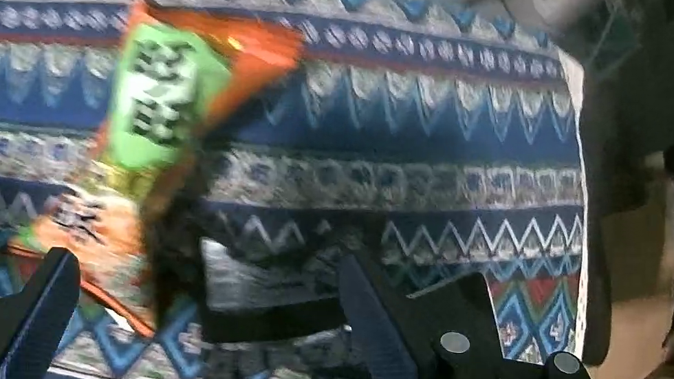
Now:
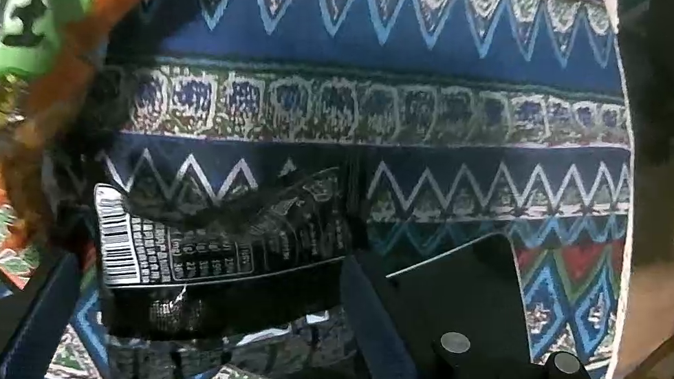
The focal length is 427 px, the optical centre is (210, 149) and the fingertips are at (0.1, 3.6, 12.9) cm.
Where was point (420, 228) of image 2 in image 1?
[418, 269]
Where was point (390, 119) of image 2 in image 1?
[397, 190]
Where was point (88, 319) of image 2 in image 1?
[174, 339]
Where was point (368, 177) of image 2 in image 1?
[381, 232]
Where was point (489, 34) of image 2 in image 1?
[472, 123]
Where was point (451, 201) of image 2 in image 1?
[440, 248]
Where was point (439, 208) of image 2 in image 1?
[432, 253]
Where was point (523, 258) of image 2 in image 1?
[495, 289]
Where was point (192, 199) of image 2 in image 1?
[256, 248]
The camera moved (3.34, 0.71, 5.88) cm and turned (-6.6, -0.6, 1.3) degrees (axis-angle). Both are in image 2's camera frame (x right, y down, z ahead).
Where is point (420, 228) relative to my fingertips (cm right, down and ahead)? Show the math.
In image 1: (418, 269)
Lens distortion: too large to triangulate
Estimated depth: about 15.1 cm
Right of the camera: about 8.3 cm
Down from the camera: about 3.1 cm
Offset = (right, down, depth) - fingertips = (8.3, 3.1, 15.1) - (0.1, 3.6, 12.9) = (8.2, -0.5, 2.2) cm
Between the fingers? no
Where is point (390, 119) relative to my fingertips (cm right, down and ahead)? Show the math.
In image 1: (397, 190)
Lens distortion: too large to triangulate
Estimated depth: about 15.8 cm
Right of the camera: about 7.2 cm
Down from the camera: about -1.2 cm
Offset = (right, down, depth) - fingertips = (7.2, -1.2, 15.8) - (0.1, 3.6, 12.9) = (7.1, -4.8, 2.9) cm
Between the fingers? no
